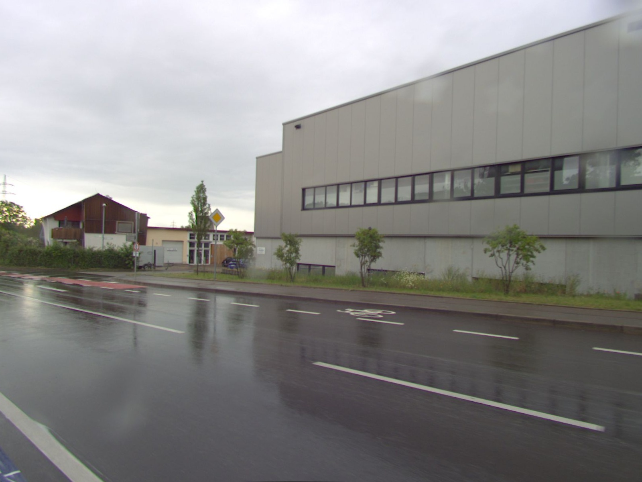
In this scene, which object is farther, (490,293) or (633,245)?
(633,245)

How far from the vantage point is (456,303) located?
990 cm

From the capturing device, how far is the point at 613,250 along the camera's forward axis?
1444cm

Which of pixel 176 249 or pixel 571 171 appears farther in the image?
pixel 176 249

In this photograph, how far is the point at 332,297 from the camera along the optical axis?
11.2 meters

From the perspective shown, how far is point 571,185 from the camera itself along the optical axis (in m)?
15.3

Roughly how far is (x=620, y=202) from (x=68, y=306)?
17396mm

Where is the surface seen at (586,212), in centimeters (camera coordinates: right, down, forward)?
(941, -100, 1487)

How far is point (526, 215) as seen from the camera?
1621 centimetres

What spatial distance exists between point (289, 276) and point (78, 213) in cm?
4487

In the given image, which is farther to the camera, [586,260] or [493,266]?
[493,266]

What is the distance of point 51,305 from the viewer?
9.97 meters

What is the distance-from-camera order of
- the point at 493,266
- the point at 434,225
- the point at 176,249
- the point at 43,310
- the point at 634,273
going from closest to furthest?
the point at 43,310 → the point at 634,273 → the point at 493,266 → the point at 434,225 → the point at 176,249

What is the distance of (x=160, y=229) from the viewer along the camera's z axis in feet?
169

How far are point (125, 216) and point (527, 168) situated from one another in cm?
4585

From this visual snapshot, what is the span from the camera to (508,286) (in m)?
12.3

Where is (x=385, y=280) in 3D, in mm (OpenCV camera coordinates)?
(2509, 1507, 15849)

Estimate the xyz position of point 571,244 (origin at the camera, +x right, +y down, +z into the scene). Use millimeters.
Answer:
(9169, 136, 15317)

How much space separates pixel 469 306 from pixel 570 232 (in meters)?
8.52

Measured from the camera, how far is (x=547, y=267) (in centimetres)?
1582

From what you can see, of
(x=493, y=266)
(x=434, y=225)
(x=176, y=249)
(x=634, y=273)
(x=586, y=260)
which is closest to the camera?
(x=634, y=273)

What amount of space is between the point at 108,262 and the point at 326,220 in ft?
83.4

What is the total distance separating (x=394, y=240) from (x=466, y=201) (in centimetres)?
415
